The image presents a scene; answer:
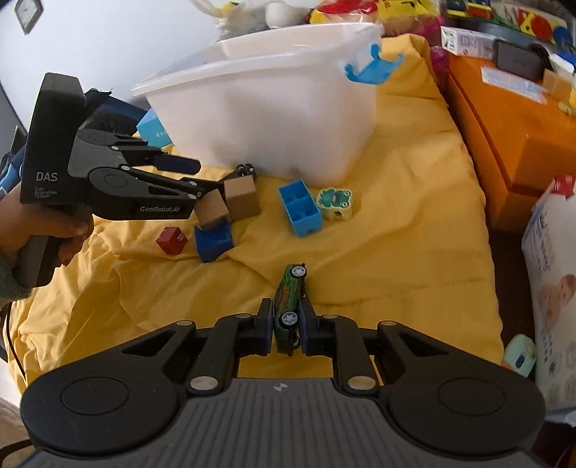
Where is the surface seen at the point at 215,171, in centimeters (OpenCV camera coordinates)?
(-8.5, -8.5, 31.4)

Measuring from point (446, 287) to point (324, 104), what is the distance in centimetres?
16.1

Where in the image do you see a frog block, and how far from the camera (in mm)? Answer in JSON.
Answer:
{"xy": [334, 203], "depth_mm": 221}

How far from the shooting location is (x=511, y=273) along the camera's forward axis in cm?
16.2

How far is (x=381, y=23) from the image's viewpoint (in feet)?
1.080

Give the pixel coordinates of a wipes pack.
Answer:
(554, 288)

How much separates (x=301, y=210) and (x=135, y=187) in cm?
13.2

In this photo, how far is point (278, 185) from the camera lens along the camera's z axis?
10.59 inches

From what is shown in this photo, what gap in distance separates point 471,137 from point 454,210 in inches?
5.52

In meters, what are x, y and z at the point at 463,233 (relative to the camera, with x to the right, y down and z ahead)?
(0.141, -0.006, 0.179)

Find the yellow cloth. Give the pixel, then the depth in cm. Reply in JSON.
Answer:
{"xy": [396, 252], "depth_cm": 18.8}

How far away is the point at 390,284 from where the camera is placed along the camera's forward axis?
173 millimetres

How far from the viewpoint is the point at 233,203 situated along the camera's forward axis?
0.794ft

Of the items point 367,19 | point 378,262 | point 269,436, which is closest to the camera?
point 269,436

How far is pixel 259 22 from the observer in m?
0.516

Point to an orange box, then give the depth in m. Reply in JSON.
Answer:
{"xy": [503, 144], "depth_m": 0.160}

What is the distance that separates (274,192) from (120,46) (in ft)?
3.381

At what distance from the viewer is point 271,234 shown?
232 millimetres

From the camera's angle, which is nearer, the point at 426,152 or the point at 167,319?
the point at 167,319

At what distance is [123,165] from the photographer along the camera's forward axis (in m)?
0.175

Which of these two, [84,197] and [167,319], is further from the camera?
[167,319]

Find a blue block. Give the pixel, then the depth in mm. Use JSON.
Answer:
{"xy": [214, 243], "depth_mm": 223}

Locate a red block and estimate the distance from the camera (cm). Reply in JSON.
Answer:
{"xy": [172, 240], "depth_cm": 24.0}
